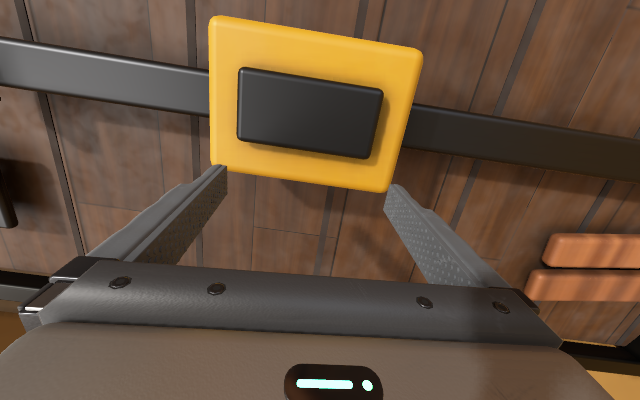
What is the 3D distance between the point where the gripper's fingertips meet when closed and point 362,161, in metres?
0.07

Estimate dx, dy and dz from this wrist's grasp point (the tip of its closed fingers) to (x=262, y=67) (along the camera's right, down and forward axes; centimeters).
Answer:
(-3.9, -10.0, 0.4)

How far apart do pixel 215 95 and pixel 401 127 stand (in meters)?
0.17

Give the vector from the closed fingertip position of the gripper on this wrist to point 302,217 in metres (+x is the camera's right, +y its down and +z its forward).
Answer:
(-0.017, 0.035, 0.174)

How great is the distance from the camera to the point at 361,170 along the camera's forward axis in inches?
9.62

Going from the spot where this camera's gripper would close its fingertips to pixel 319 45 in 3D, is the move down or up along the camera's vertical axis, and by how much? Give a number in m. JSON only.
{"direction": "up", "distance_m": 0.115}

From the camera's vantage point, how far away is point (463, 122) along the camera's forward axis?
280mm

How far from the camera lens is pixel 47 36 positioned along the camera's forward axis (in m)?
0.30

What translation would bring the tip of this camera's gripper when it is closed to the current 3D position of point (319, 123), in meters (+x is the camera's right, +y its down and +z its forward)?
(0.008, -0.055, 0.007)

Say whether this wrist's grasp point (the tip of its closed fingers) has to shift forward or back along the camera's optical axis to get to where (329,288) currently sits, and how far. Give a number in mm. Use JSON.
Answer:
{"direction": "back", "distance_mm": 133}

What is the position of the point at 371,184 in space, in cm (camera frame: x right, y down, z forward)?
(5.0, -1.5, 24.9)

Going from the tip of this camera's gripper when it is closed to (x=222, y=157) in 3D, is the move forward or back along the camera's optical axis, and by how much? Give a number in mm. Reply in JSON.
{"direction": "forward", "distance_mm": 34}

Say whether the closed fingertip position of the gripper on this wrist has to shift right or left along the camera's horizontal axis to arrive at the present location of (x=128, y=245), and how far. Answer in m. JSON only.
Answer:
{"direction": "left", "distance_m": 0.062}

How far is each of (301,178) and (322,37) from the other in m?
0.12

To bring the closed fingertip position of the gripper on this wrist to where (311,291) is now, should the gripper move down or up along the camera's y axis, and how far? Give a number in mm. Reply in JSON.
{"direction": "down", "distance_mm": 35}

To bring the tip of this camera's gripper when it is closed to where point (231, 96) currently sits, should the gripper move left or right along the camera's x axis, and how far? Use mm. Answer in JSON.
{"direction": "left", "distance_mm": 68}

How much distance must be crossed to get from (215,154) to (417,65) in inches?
7.60

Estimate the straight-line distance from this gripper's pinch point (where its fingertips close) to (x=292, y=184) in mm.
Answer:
158

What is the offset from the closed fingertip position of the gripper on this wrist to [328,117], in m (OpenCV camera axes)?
(0.016, -0.059, 0.005)

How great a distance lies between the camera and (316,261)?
0.41 m
